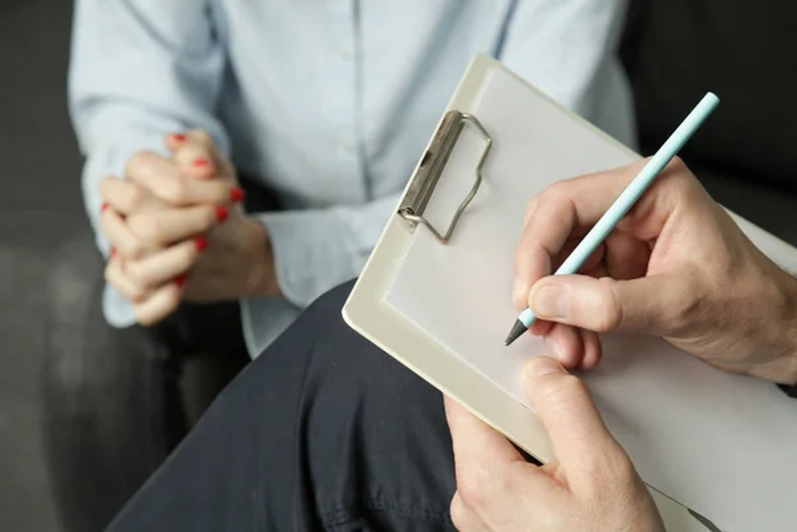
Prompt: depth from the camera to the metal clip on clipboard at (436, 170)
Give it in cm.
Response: The metal clip on clipboard at (436, 170) sits about 67.5 centimeters away.

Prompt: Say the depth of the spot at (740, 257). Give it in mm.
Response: 686 millimeters.

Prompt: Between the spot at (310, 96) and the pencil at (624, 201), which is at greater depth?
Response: I'd go with the spot at (310, 96).

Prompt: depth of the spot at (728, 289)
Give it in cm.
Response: I'd estimate 68.0 centimeters.

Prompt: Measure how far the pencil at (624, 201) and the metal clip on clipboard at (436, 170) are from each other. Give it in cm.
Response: ~10.9 centimeters

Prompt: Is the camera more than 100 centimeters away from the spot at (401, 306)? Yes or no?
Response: No

